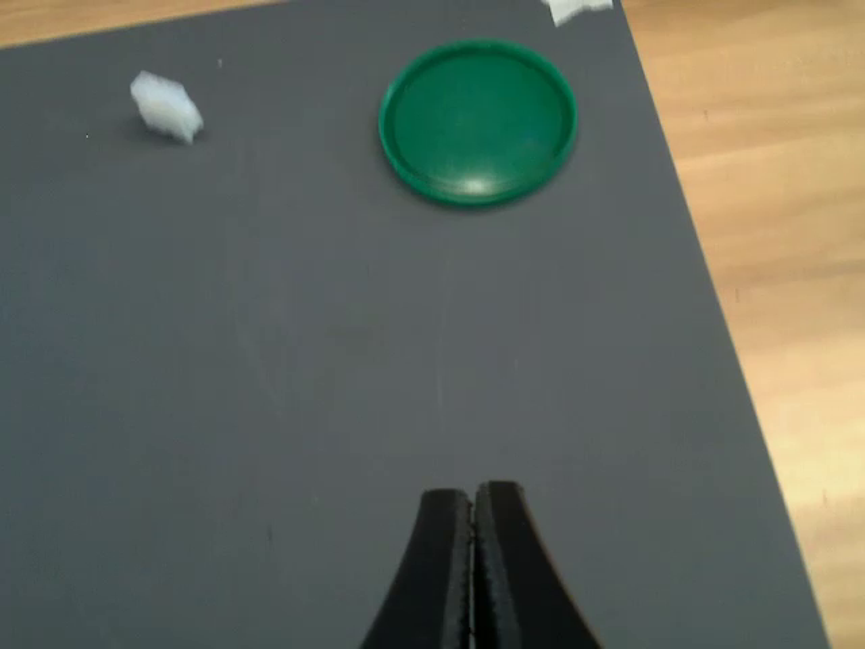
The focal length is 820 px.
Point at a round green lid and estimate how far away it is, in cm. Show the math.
Pixel: (476, 119)
Edge pixels: (379, 123), (576, 123)
Span in the image = 576 − 379 = 197 px
Physical span ≈ 8.8 cm
Depth = focal length × physical span ÷ span in the image = 820 × 8.8 ÷ 197 = 36.6 cm
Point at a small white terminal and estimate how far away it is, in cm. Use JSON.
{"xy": [166, 106], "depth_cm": 36.6}
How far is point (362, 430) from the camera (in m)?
0.315
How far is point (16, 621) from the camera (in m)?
0.294
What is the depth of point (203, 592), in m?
0.294
